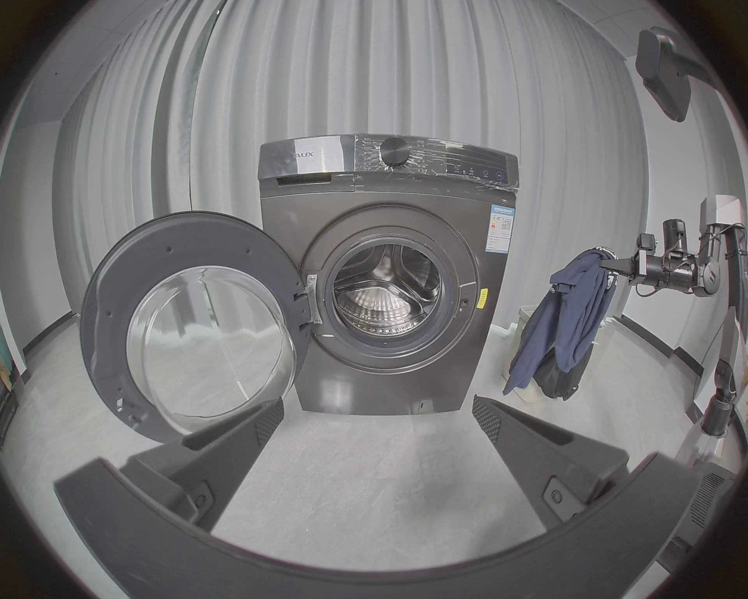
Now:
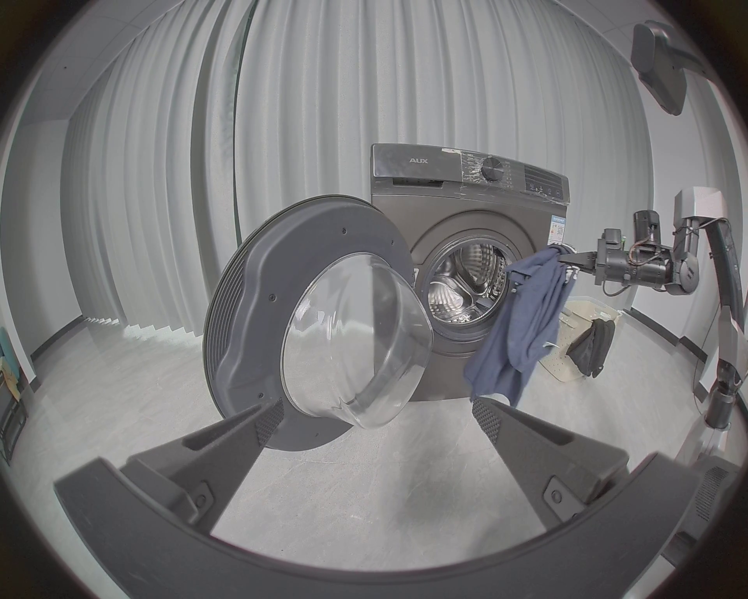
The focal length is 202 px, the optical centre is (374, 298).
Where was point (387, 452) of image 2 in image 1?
[302, 464]
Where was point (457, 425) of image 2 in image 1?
[385, 445]
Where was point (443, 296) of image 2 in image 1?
[384, 302]
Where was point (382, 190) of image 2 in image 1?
[268, 192]
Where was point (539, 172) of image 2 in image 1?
[471, 150]
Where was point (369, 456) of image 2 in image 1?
[284, 466]
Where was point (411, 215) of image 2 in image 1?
[300, 216]
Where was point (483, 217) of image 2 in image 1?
[390, 211]
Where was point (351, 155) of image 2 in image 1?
hidden
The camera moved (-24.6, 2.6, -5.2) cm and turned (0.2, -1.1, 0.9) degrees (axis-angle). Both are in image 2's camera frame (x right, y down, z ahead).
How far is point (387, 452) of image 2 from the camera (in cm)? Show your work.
Same point in image 1: (302, 464)
Lens distortion: too large to triangulate
Depth ≈ 55.0 cm
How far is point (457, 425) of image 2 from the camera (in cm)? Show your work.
Same point in image 1: (385, 445)
Lens distortion: too large to triangulate
Depth ≈ 62.4 cm
